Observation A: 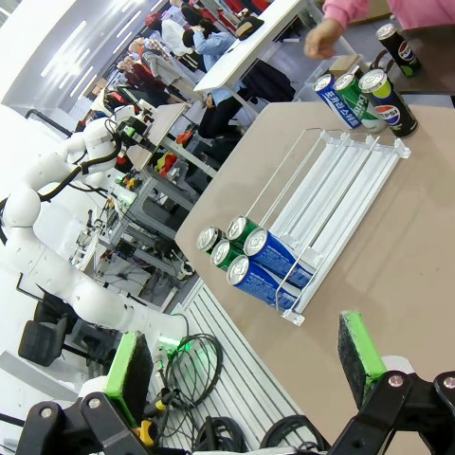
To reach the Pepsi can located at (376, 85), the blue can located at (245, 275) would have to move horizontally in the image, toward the right.
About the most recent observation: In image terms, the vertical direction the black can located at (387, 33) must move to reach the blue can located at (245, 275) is down.
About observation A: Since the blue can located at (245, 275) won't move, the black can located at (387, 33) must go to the left in the image to meet it.
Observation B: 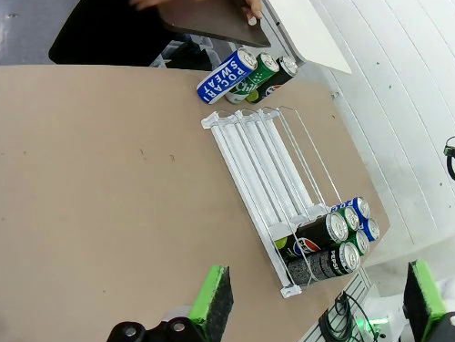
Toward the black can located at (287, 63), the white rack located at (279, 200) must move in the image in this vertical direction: up.
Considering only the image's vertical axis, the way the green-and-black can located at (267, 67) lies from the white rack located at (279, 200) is up.
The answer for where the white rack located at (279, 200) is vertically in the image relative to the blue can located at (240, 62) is down.
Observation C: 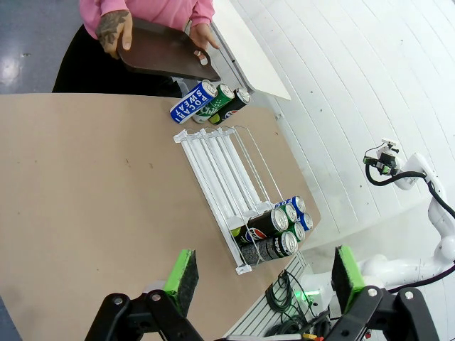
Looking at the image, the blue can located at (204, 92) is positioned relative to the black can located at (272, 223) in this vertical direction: up.
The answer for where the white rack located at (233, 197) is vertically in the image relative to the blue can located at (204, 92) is down.
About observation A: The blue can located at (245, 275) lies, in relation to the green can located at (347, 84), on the left side of it in the image.
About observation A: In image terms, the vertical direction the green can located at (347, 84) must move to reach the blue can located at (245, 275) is down.
